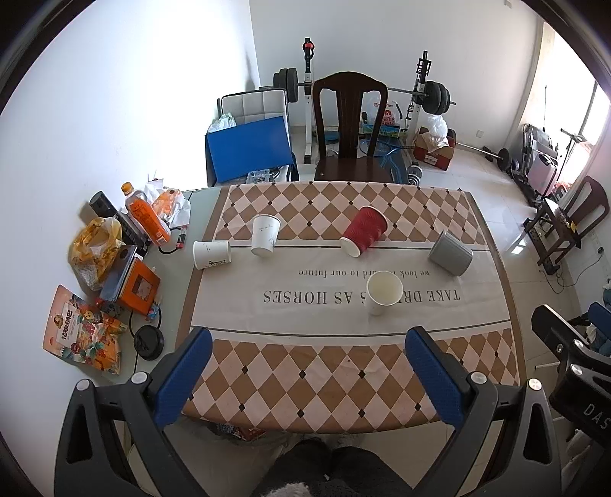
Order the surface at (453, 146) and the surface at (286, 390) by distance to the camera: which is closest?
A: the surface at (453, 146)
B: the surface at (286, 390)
B
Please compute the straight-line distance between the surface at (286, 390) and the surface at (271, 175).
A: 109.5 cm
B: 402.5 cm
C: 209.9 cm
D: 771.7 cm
A
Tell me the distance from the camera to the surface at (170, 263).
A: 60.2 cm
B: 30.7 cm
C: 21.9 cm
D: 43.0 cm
A
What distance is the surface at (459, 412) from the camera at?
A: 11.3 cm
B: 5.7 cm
B
